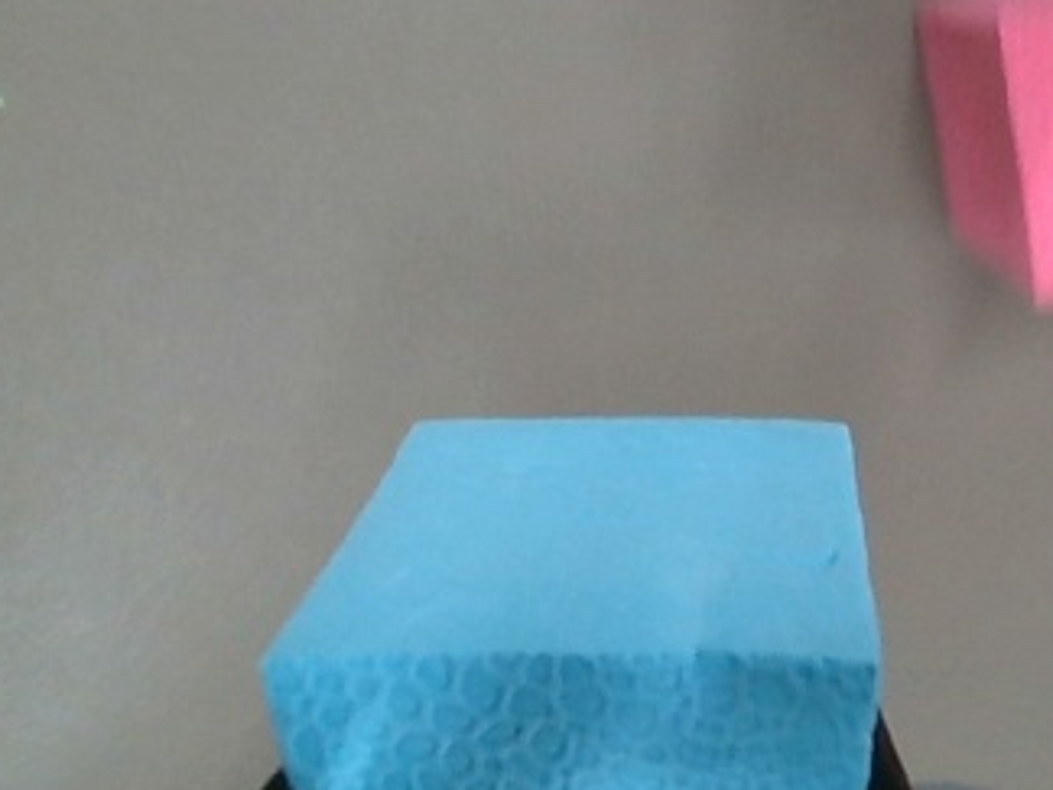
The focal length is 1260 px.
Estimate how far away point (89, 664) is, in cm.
32.2
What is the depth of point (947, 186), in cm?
31.0
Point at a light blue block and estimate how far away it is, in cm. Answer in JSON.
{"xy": [570, 684], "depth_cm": 11.7}
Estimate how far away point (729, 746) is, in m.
0.119
